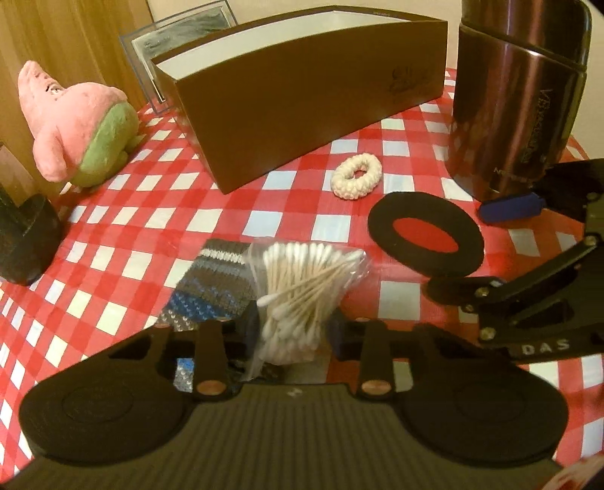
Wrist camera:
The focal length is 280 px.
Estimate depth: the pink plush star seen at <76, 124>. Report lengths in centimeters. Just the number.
24.7
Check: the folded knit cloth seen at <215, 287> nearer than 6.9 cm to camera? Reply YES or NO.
NO
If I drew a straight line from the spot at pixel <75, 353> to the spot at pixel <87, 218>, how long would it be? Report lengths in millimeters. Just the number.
180
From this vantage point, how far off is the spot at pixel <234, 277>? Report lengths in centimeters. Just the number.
17.5
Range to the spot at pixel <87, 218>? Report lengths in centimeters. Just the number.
28.0
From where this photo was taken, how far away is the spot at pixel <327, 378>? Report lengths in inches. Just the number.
5.7
